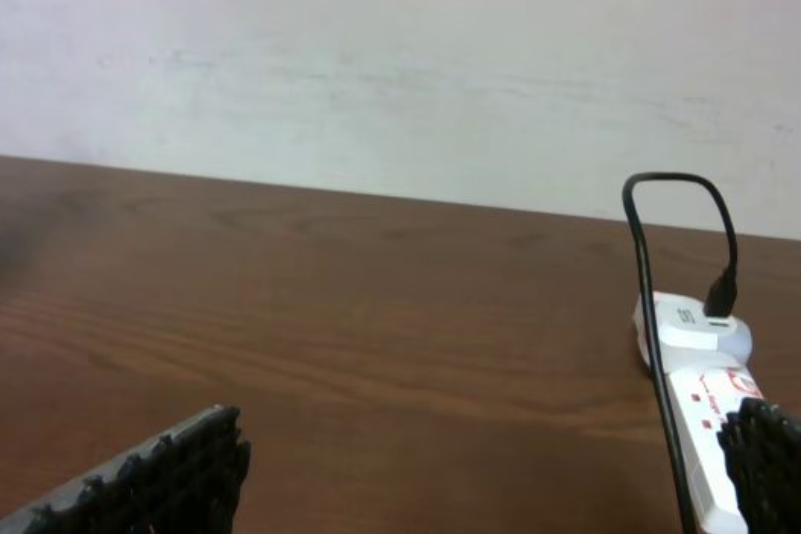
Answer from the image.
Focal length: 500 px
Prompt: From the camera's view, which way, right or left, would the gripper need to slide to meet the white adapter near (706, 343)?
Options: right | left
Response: right

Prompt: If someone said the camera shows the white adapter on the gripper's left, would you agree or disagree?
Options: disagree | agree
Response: disagree

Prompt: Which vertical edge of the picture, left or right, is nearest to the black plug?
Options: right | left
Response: right

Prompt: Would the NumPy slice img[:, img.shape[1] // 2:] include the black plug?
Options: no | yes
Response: yes

